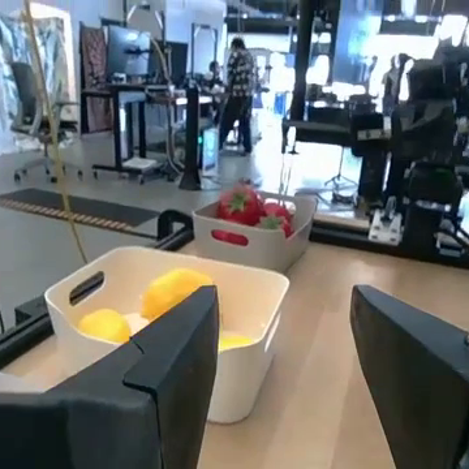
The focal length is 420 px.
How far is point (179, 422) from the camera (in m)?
0.07
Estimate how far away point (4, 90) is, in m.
4.60
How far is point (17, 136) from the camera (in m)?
4.77
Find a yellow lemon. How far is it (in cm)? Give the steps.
Location: (175, 285)
Edge pixels: (142, 307), (199, 272)
Size in pixels = sqrt((199 - 142)**2 + (307 - 272)**2) = 67 px
Actual size ~ 6.0 cm
Depth = focal length * actual size / size in pixels = 420 * 6.0 / 67 = 37.6 cm
